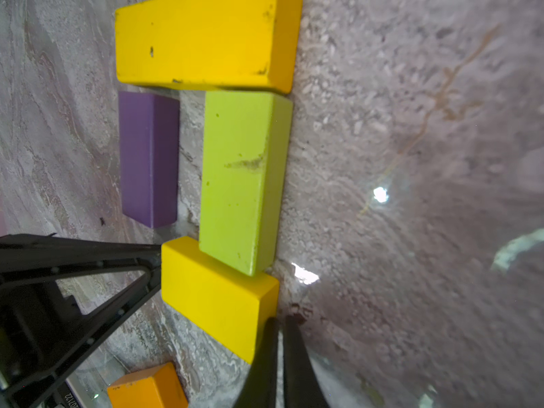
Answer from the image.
Distance of the surface at <463, 171> from the lens, in millimeters? Tell me briefly.
59 millimetres or so.
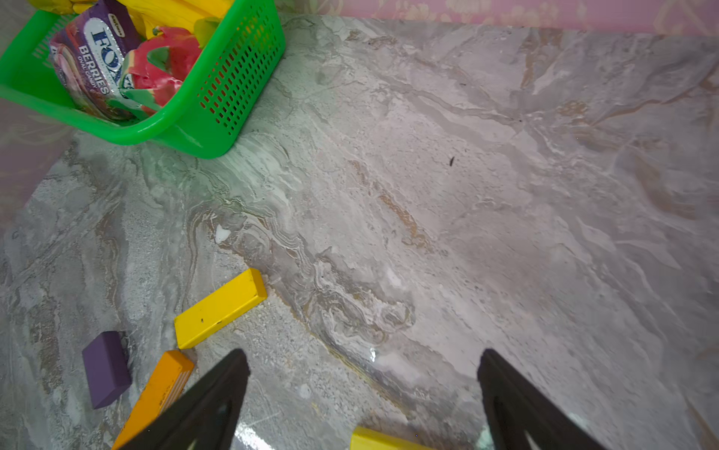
Distance of the surface at <246, 104> from the lens, in millimeters? Tell me briefly.
311 millimetres or so.
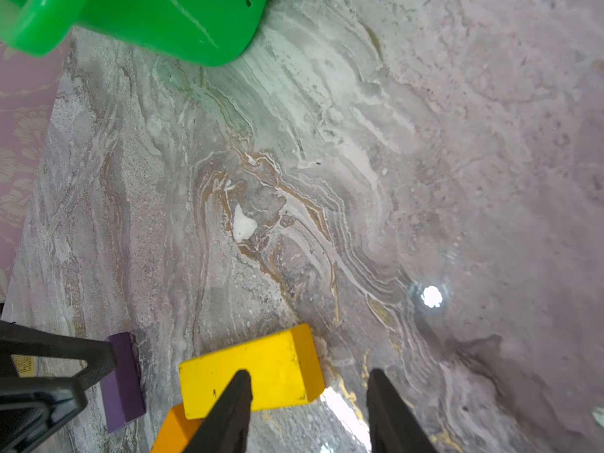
Distance of the surface at <352, 120> from the lens, in millimeters? Tell me briefly.
137 millimetres or so.
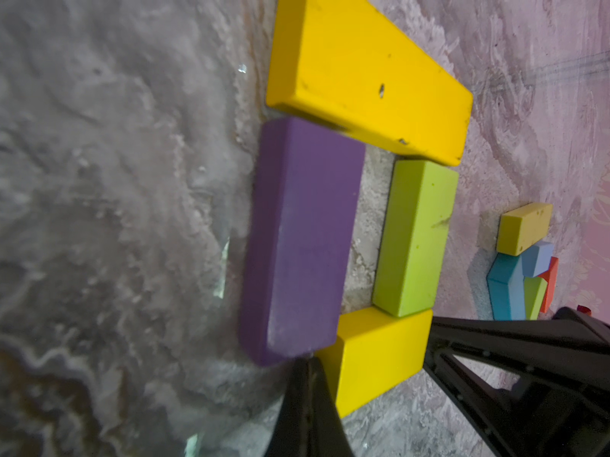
Distance of the surface at <576, 231> from the lens, in millimeters? Tell me briefly.
441 millimetres or so.
